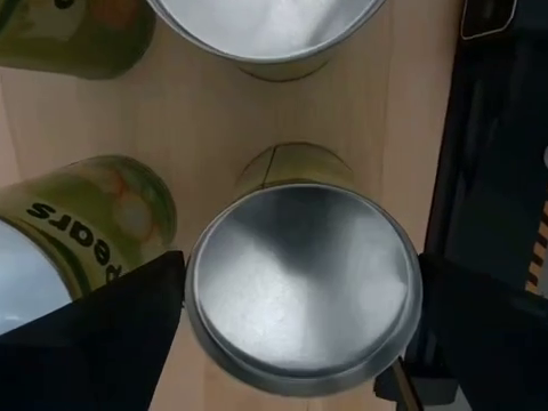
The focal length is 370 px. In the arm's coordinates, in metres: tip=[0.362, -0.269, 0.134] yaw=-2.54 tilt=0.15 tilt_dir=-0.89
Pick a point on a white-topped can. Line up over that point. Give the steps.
White-topped can: at (299, 284)
Going straight down, the gripper lands at: (308, 273)
Gap right in the image ≈ -0.003 m
Gap up in the image ≈ -0.001 m
Image right, in the arm's axes = (cos(yaw), sin(yaw)) = (cos(-2.54), sin(-2.54)) = (-0.824, -0.566)
Image up, in the arm's axes = (-sin(yaw), cos(yaw)) = (0.566, -0.824)
Move = gap right · image right + gap up · image up = -0.003 · (-0.824, -0.566) + (-0.001) · (0.566, -0.824) = (0.002, 0.003) m
New position = tip + move = (0.362, -0.269) + (0.002, 0.003) = (0.364, -0.266) m
Distance to move = √(0.002² + 0.003²) = 0.004 m
Already lined up (within 0.02 m)? 0.004 < 0.02, so yes
